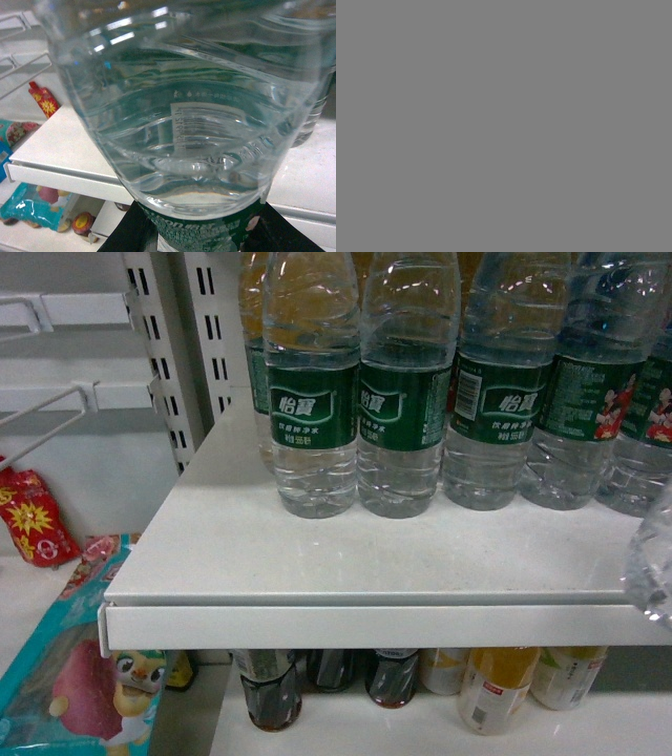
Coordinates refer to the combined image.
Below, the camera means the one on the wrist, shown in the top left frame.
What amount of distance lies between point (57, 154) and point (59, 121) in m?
0.09

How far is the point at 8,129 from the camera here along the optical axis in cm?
70.8

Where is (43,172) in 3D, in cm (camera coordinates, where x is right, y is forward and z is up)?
(-18.5, 29.7, -5.9)

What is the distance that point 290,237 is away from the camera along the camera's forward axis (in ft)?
0.20

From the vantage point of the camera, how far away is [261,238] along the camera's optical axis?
65mm

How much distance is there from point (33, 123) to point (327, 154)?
867mm

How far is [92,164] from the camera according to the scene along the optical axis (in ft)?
0.94

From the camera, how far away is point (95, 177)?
0.27 m

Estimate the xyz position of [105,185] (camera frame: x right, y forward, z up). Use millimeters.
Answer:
(-84, 263, -68)

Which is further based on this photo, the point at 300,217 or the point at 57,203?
the point at 57,203

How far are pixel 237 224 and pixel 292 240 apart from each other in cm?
1.6

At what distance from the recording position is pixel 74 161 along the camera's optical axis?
0.30 meters

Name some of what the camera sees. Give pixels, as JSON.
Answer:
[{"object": "water bottle", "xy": [183, 116]}]

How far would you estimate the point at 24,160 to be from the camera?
1.037 feet

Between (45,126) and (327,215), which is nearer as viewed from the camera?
(327,215)

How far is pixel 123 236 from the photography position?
63 mm

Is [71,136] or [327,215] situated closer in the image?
[327,215]

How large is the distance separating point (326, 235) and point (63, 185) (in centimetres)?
31.4
